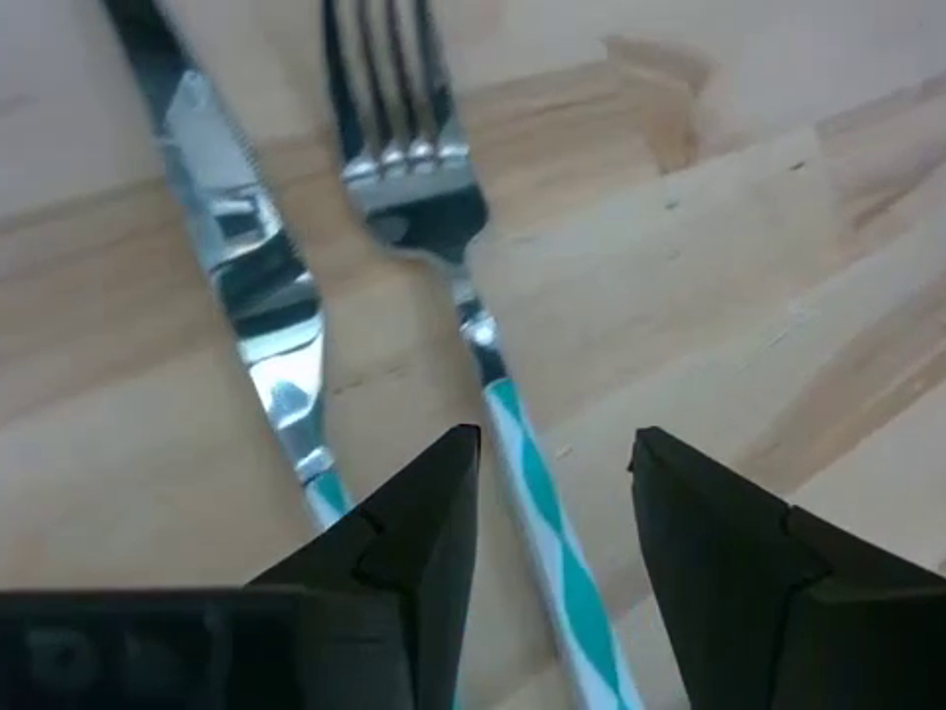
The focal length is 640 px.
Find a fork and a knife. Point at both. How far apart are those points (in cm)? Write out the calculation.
Fork: pixel (408, 178), depth ≈ 14.0 cm
Knife: pixel (251, 263), depth ≈ 12.5 cm
Offset across the image ≈ 3.5 cm
Depth offset = 14.0 - 12.5 = 1.5 cm
Straight-line distance = sqrt(offset across the image^2 + depth offset^2) = sqrt(3.5^2 + 1.5^2) = 3.8 cm
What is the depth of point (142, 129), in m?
0.122
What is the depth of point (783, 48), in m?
0.194
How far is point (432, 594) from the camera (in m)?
0.070
